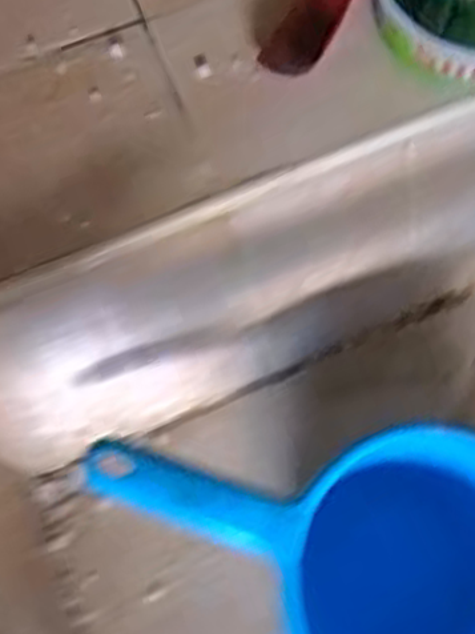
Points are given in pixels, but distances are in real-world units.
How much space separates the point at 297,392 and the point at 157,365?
11.2 cm

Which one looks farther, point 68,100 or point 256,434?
point 256,434

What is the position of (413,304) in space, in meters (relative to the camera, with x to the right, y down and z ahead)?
(0.121, -0.010, 0.649)

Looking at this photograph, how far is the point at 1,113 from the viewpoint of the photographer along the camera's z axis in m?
0.49

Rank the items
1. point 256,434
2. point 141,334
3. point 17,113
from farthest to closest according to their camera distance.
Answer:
1. point 256,434
2. point 141,334
3. point 17,113

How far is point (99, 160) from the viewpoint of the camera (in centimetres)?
49.0

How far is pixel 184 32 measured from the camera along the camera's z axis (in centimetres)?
51.1

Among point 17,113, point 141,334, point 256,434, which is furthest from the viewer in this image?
point 256,434

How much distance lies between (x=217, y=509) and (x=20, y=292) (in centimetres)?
15.3

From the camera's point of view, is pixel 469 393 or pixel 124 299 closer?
pixel 124 299

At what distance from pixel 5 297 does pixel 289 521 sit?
0.19m

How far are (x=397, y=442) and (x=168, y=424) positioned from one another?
170 mm

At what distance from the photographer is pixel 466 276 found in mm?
647

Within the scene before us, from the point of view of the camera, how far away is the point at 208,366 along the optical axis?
0.60 metres

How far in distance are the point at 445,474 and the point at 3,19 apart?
1.151 feet

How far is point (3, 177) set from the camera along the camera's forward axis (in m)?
0.48

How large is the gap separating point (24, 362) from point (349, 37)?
25.5cm

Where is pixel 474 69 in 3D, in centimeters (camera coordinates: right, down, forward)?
(12.5, -12.9, 47.3)

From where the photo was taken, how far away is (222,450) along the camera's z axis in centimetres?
63.5

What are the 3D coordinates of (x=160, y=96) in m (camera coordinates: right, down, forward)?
(-0.043, -0.122, 0.501)

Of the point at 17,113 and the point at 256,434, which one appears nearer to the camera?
the point at 17,113

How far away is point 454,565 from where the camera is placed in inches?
20.86

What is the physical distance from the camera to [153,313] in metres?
0.54
